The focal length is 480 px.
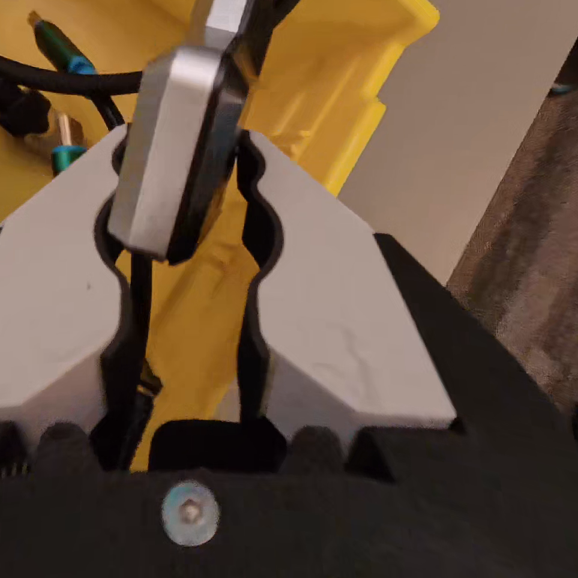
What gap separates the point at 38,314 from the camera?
0.072 meters

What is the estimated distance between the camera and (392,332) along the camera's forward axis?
0.082 m

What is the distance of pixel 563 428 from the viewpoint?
76 mm

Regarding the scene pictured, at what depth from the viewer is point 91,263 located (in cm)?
8.1

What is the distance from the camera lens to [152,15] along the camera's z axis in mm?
196

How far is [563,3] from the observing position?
299 millimetres

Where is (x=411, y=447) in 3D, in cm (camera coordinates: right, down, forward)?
(1.4, 1.8, 7.0)

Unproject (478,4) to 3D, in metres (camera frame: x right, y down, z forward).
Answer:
(0.106, -0.164, 0.273)

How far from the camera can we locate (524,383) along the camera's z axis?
0.080 m

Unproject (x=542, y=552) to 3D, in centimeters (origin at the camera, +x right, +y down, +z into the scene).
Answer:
(2.5, 2.5, 6.4)

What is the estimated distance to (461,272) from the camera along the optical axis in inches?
48.54

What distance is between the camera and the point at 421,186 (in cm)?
28.1
